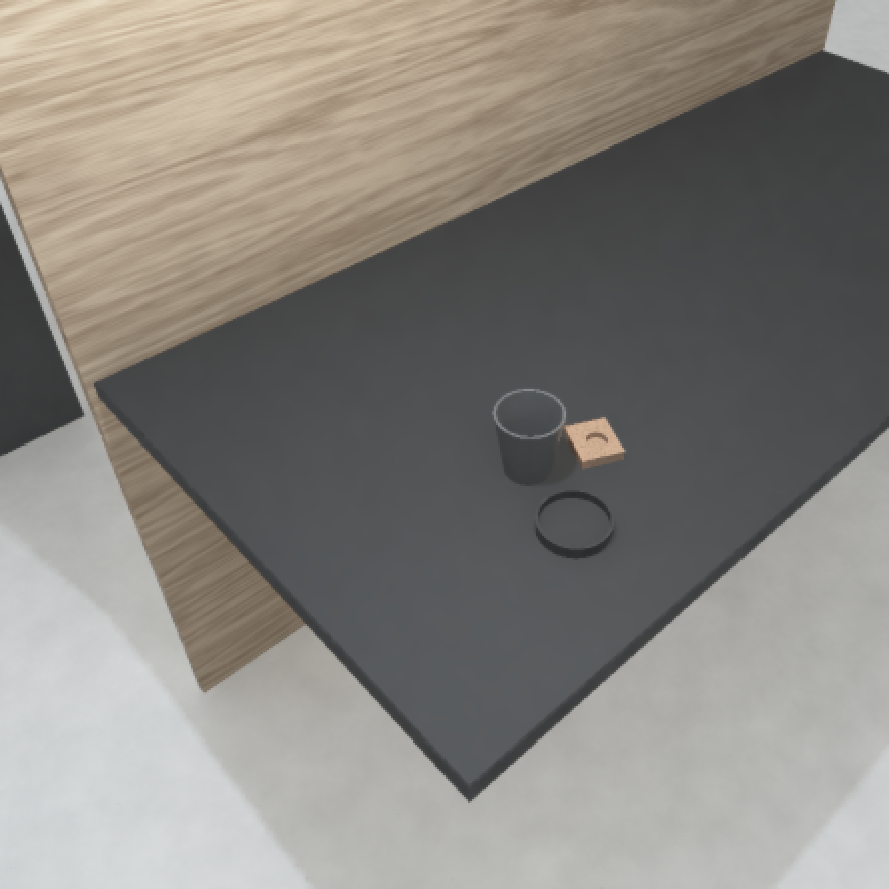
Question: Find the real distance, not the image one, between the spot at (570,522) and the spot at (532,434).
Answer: 12.4 centimeters

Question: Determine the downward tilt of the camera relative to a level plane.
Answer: 45°

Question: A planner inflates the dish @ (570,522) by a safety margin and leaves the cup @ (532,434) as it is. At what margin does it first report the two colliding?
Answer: 3.0 centimeters

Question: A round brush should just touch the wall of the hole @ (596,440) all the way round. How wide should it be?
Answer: 2.7 centimeters

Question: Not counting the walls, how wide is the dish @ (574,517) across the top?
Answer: 8.0 centimeters

